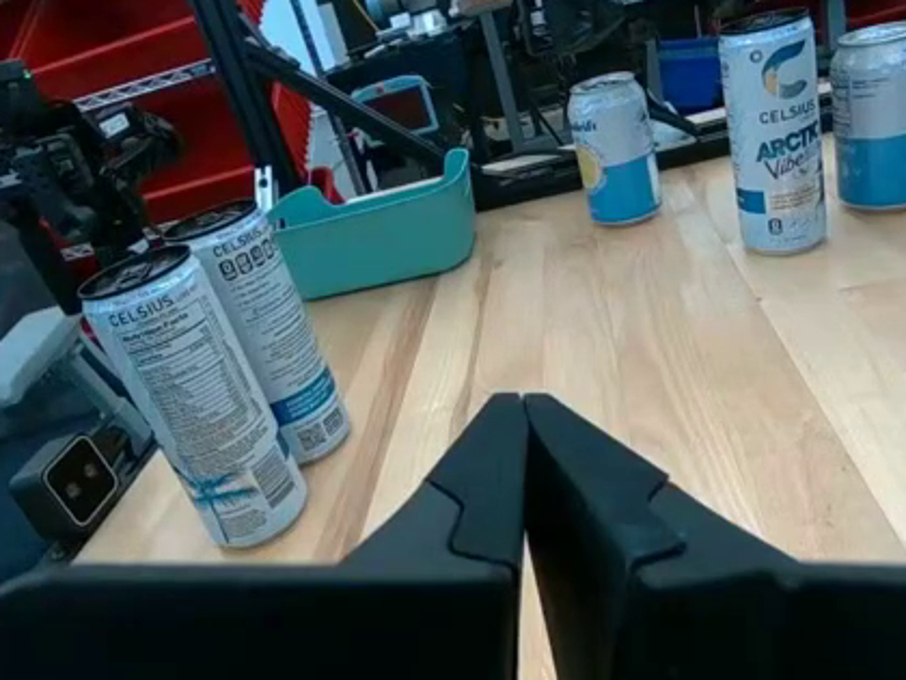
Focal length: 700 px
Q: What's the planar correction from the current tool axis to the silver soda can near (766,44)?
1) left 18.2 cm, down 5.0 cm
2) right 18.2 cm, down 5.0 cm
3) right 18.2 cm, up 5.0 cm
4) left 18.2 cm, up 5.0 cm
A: 3
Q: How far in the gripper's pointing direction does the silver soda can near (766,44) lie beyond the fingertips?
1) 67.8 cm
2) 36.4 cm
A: 2
